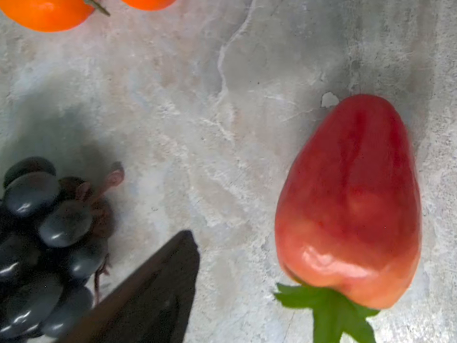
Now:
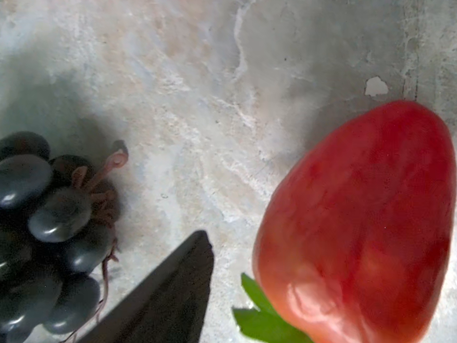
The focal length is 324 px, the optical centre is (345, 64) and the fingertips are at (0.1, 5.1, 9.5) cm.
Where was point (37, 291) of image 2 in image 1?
[42, 289]
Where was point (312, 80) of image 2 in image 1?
[280, 98]
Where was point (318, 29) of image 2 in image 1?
[283, 58]
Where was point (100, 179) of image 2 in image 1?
[98, 197]
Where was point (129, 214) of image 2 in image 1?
[122, 229]
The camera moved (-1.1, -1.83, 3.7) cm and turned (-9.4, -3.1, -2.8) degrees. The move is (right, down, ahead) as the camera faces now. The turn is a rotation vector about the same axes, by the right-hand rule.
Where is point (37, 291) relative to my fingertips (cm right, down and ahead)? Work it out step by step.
Match in image 1: (42, 289)
Lens distortion: small
Corrected for the turn = (42, 289) rotated by (9.4, 3.1, 2.8) degrees = (89, 198)
Parallax in y = 198 - 291 = -93 px
Pixels from centre = 198 - 64 = 134 px
Depth = (focal length × move down - pixels from centre × move ahead) / parallax = (324 × (-1.83) - 134 × 3.7) / (-93) = (-592.92 - 495.8) / (-93) = -1088.72 / (-93) = 11.7 cm
Right of the camera ≈ -11.2 cm
Down from the camera ≈ 7.7 cm
From the fingertips = (right, down, depth) - fingertips = (-11.2, 7.7, 11.7) - (0.1, 5.1, 9.5) = (-11.3, 2.6, 2.2) cm
Would the fingertips close on that exact spot? no
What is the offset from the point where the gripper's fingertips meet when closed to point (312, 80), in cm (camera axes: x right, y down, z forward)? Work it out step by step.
Match in image 1: (280, 98)
Lens distortion: small
Corrected for the turn = (280, 98) rotated by (9.4, 3.1, 2.8) degrees = (298, 42)
Parallax in y = 42 - 80 = -38 px
Pixels from centre = 42 - 64 = -22 px
Depth = (focal length × move down - pixels from centre × move ahead) / parallax = (324 × (-1.83) - (-22) × 3.7) / (-38) = (-592.92 - (-81.4)) / (-38) = -511.52 / (-38) = 13.5 cm
Right of the camera = (x - centre x) × depth / focal length = (312 - 345) × 13.5 / 324 = -1.4 cm
Down from the camera = (y - centre y) × depth / focal length = (80 - 64) × 13.5 / 324 = 0.7 cm
From the fingertips = (right, down, depth) - fingertips = (-1.4, 0.7, 13.5) - (0.1, 5.1, 9.5) = (-1.5, -4.4, 4.0) cm
Would the fingertips close on that exact spot? no
